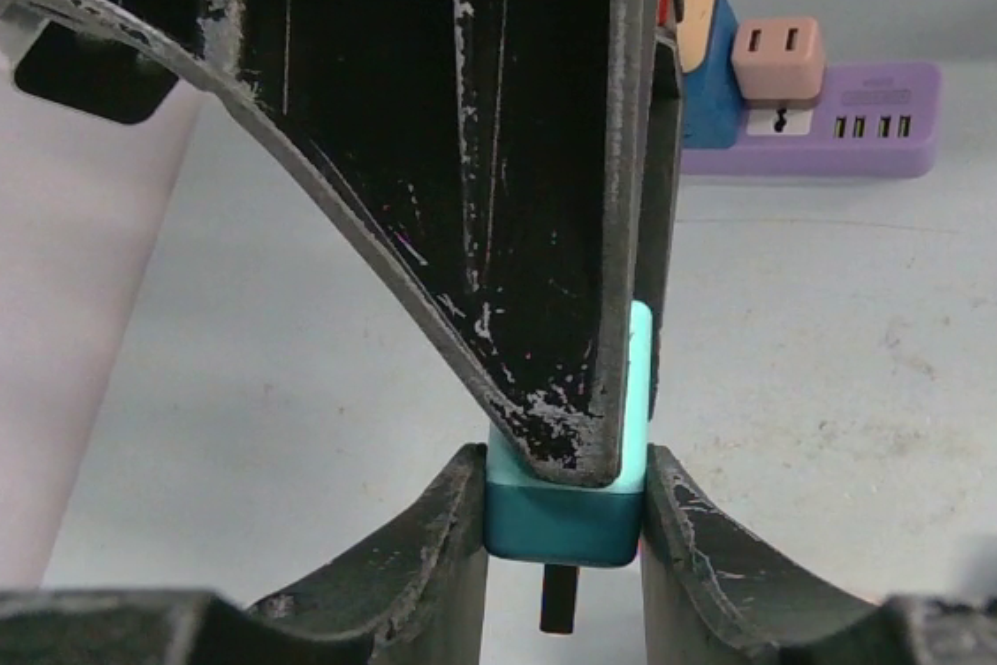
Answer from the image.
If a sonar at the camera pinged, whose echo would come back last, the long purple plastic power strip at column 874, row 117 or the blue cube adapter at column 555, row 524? the long purple plastic power strip
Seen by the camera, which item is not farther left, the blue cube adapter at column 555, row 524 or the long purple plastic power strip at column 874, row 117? the long purple plastic power strip
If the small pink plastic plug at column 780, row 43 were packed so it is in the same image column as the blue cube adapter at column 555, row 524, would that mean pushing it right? no
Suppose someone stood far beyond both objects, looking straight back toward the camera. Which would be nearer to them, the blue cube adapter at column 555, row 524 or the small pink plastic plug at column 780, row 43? the small pink plastic plug
